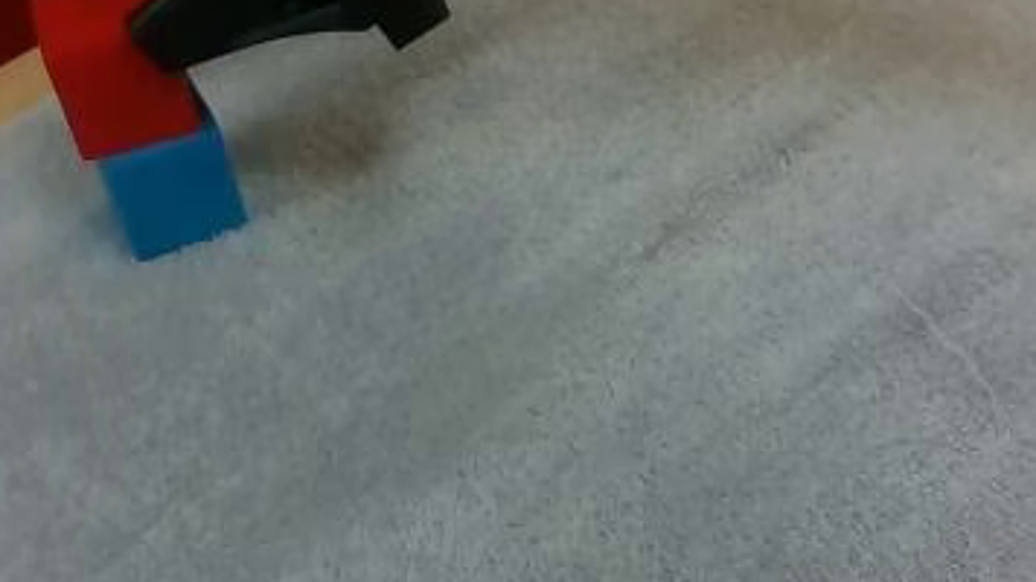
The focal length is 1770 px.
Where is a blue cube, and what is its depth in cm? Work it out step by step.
Location: (176, 199)
Endpoints: (118, 213), (230, 171)
Span in the image = √((230 − 118)² + (213 − 171)²) = 120 px
Physical span ≈ 3.8 cm
Depth = focal length × physical span ÷ span in the image = 1770 × 3.8 ÷ 120 = 56.0 cm
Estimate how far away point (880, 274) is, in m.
0.548
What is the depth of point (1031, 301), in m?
0.535
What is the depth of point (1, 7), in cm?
98.1
